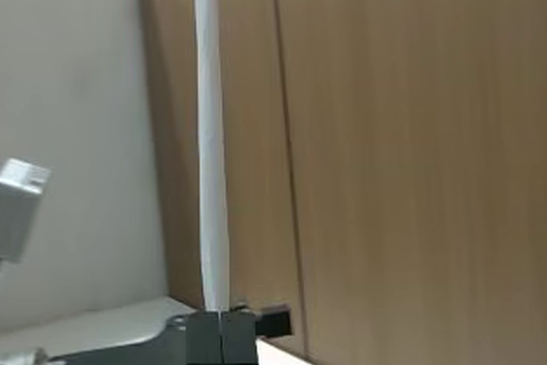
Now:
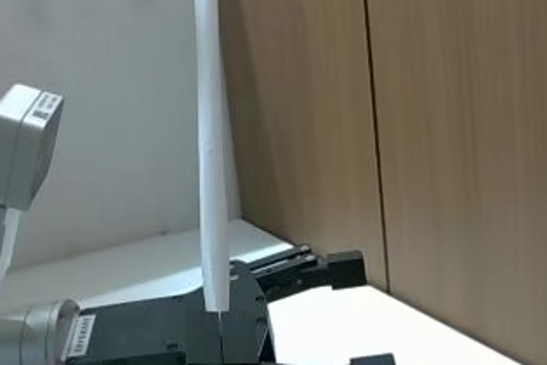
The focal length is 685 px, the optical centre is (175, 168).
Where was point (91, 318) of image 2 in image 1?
[60, 364]
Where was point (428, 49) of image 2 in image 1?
[337, 141]
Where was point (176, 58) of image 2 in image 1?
[112, 143]
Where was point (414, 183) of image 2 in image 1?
[328, 258]
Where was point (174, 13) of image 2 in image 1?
[111, 102]
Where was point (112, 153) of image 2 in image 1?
[49, 232]
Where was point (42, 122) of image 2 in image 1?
[38, 190]
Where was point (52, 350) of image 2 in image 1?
out of view
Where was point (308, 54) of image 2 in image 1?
[234, 143]
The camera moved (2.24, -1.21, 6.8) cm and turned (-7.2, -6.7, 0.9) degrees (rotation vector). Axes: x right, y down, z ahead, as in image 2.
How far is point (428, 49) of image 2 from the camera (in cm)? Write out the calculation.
In image 1: (337, 141)
Lens distortion: small
Without the rotation = (337, 141) rotated by (7.2, 6.7, -0.9) degrees = (426, 48)
Disparity in x = 426 - 428 = -2 px, too small to triangulate
Depth by eye ≈ 58.0 cm
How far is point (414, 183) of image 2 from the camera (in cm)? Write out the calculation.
In image 1: (328, 258)
Lens distortion: small
Without the rotation = (328, 258) rotated by (7.2, 6.7, -0.9) degrees = (414, 170)
Disparity in y = 170 - 183 = -13 px
Pixels from centre = 170 - 168 = 2 px
Depth = (focal length * move down - pixels from centre * move ahead) / disparity = (685 * (-1.21) - 2 * 6.8) / (-13) = (-828.85 - 13.6) / (-13) = -842.45 / (-13) = 64.8 cm
